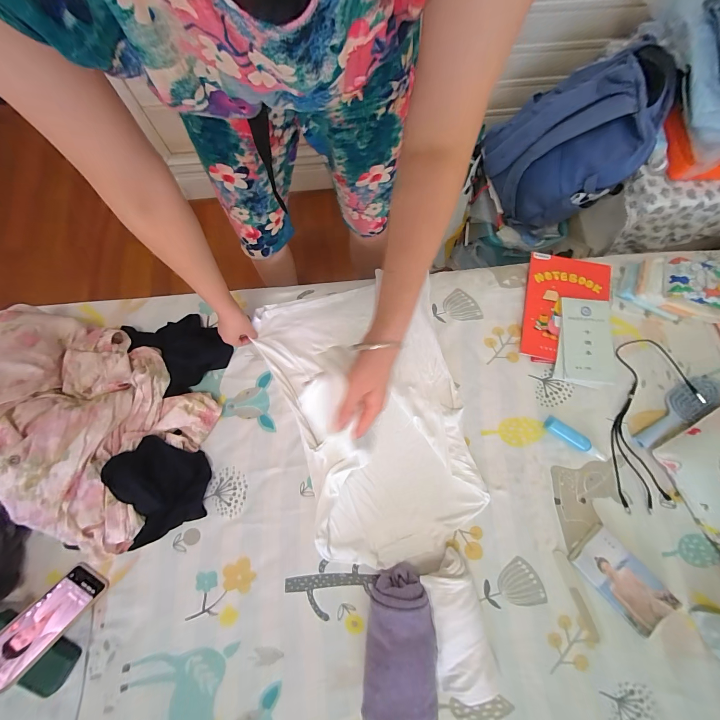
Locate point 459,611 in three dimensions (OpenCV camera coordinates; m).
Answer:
(0.167, 0.424, 0.523)

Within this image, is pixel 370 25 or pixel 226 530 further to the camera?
pixel 226 530

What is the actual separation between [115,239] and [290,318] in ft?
3.704

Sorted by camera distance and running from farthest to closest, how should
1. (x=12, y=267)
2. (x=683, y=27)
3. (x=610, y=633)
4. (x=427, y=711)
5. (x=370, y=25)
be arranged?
(x=12, y=267)
(x=683, y=27)
(x=610, y=633)
(x=427, y=711)
(x=370, y=25)

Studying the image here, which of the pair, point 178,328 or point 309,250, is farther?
point 309,250

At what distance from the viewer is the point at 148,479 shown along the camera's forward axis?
0.575 metres

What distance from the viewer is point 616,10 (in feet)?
2.873

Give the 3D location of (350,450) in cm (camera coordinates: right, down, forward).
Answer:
(-1.2, 11.0, 37.9)

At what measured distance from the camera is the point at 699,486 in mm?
596

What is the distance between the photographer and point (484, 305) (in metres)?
0.732

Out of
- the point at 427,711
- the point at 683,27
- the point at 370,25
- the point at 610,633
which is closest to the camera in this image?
the point at 370,25

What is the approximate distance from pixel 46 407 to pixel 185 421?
0.220m

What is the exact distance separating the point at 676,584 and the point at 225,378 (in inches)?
38.81

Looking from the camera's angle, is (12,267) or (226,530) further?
(12,267)

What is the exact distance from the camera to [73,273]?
4.067ft

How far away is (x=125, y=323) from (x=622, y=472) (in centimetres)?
113.3

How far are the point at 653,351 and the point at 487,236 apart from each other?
58.7 cm

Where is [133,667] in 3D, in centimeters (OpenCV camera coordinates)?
(-40.3, 54.9, 55.4)

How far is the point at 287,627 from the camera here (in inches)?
22.53

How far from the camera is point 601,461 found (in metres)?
0.639

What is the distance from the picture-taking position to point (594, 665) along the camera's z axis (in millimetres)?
559

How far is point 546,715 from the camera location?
1.758ft

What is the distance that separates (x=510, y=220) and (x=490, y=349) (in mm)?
506
